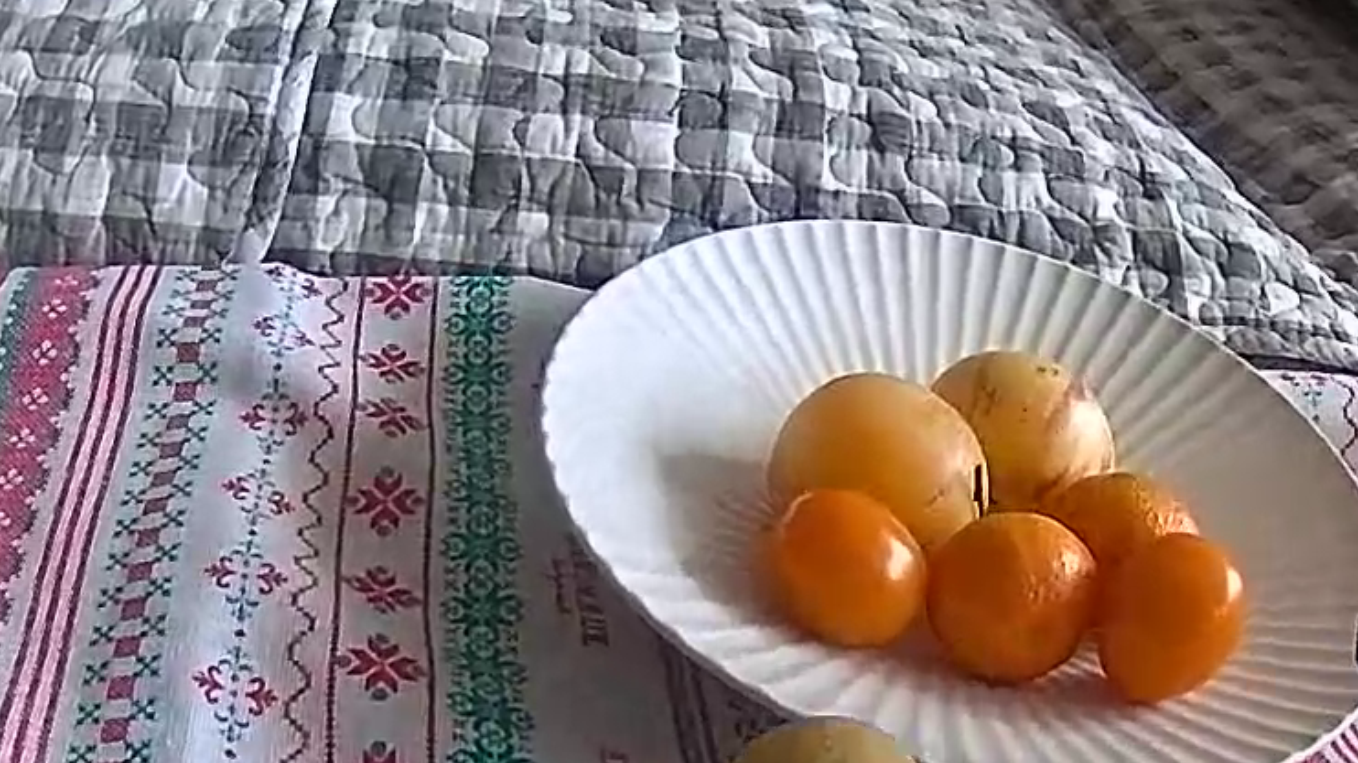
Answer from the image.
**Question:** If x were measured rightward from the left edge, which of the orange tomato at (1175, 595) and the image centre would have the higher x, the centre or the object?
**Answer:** the object

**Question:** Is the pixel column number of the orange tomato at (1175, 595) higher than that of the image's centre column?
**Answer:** yes

